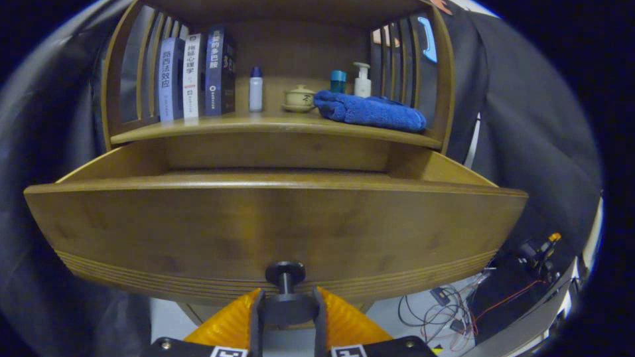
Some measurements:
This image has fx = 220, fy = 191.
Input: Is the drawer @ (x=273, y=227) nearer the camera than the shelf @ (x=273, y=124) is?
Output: yes
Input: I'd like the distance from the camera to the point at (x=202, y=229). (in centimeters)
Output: 11.2
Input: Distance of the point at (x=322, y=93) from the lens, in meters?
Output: 0.424
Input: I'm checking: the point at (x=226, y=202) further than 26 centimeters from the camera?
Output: no
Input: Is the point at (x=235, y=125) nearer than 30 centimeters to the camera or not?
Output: yes
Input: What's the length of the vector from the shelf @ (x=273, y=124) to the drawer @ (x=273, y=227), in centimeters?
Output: 18.8
